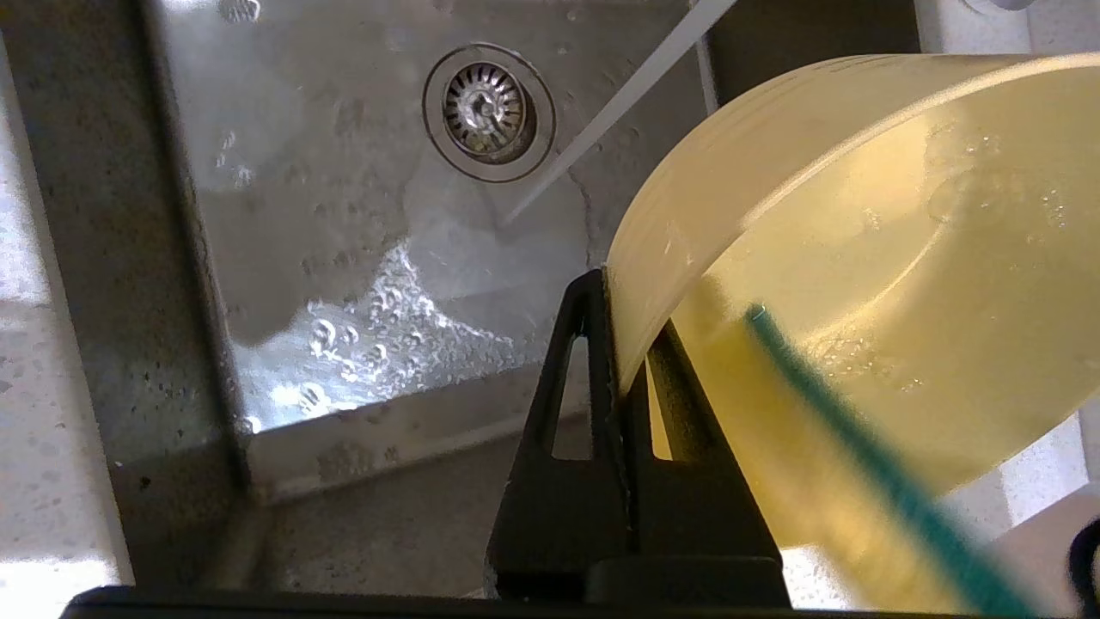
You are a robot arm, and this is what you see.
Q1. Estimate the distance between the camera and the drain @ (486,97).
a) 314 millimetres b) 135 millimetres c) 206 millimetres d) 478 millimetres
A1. d)

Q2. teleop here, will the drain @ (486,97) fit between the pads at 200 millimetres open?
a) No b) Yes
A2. b)

